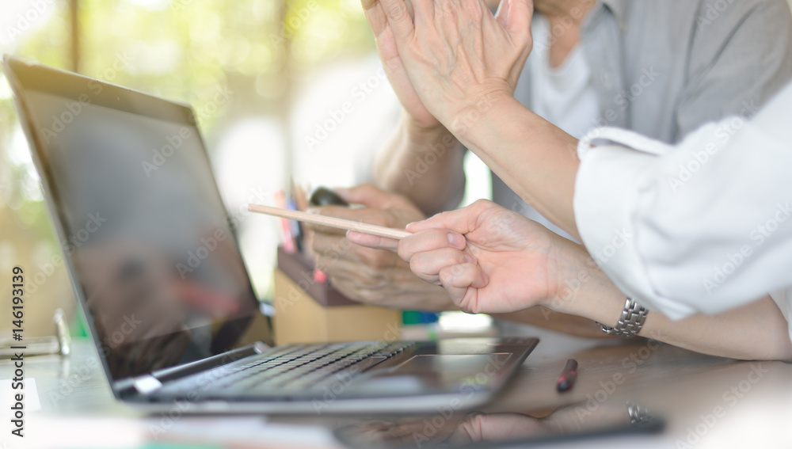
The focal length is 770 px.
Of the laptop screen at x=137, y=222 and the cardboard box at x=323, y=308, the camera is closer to the laptop screen.
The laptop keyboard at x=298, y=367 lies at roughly 22.1 inches from the camera.
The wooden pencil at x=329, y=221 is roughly 0.3 inches across.
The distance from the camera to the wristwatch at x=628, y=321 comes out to 23.3 inches.
